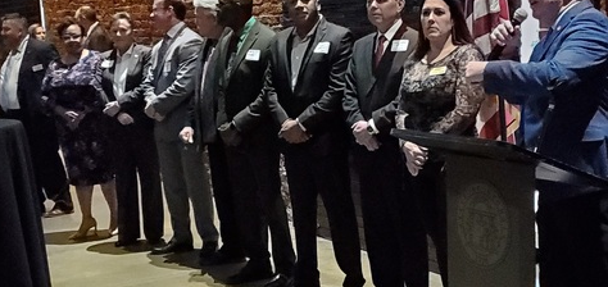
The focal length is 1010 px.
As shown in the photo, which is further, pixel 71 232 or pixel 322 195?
pixel 71 232

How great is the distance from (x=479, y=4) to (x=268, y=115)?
1.46 m

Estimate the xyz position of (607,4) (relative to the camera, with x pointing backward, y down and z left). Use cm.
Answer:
(-417, -58, -127)

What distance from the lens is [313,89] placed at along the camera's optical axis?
4.83 m

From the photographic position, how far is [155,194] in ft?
21.1

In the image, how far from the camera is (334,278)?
5578 mm

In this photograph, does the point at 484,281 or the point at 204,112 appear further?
the point at 204,112

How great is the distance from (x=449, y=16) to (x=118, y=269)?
293cm

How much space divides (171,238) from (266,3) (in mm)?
1858

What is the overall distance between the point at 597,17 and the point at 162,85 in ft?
10.8

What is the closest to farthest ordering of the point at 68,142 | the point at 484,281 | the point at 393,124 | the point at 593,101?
the point at 484,281, the point at 593,101, the point at 393,124, the point at 68,142

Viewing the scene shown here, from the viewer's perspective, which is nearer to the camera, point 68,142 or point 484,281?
point 484,281

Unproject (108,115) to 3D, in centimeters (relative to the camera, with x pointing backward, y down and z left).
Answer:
(-637, -17, 122)

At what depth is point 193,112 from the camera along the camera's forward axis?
5.87m

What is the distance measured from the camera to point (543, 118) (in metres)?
3.29

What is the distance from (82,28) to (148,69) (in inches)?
55.0

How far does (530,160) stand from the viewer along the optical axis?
244 centimetres

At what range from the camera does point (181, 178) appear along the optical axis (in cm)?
614

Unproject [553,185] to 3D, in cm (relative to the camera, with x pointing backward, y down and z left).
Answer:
(-320, 13, -80)

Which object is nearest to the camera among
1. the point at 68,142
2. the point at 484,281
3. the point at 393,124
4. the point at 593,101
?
the point at 484,281

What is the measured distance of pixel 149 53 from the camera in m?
6.23

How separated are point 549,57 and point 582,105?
7.8 inches

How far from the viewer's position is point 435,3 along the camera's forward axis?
3.95 m
